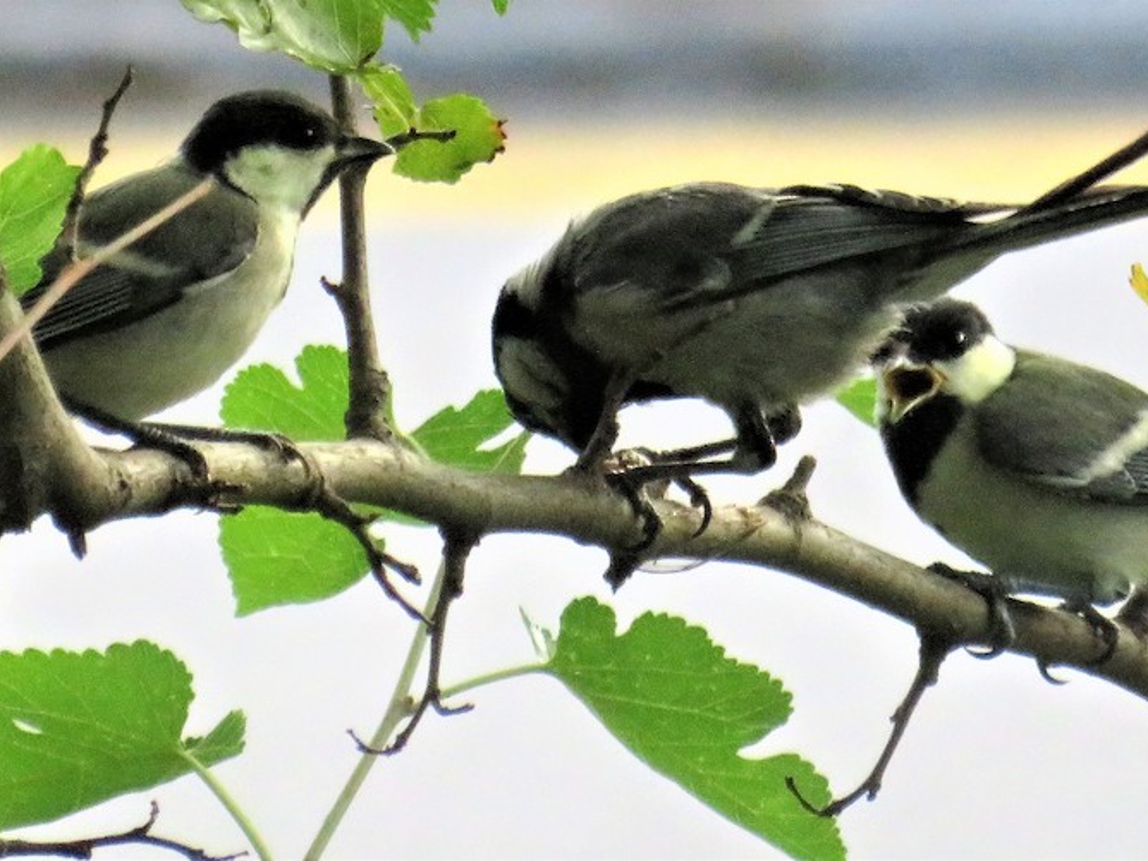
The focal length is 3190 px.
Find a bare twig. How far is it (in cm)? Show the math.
Pixel: (354, 298)
Edge pixels: (339, 74), (372, 437)
Apparent size = √((372 - 339)² + (437 - 74)²) = 364 px
Physical size ≈ 5.7 cm
Distance = focal length × physical size / apparent size = 3190 × 5.7 / 364 = 50.0 cm
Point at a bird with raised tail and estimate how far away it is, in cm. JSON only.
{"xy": [763, 298], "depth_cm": 60.7}
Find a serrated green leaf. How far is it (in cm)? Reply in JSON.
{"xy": [35, 738], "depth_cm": 46.6}
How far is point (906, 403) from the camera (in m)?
0.72
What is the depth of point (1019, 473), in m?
0.72
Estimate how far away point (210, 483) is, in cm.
43.7
